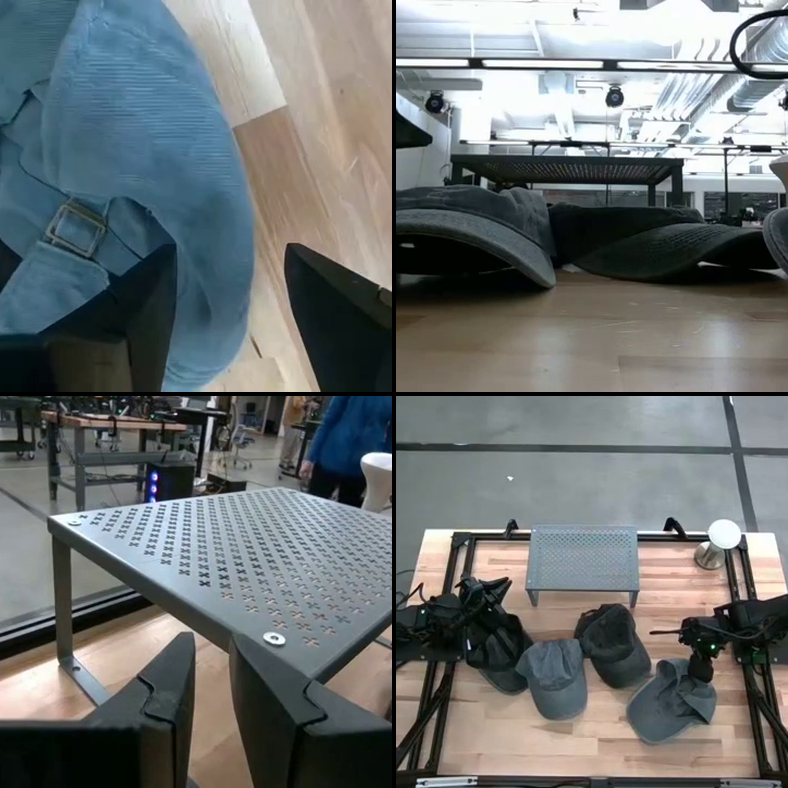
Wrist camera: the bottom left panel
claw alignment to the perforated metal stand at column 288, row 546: Right: 6.4 cm, up: 0.2 cm.
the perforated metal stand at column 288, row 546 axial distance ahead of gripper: 14.5 cm.
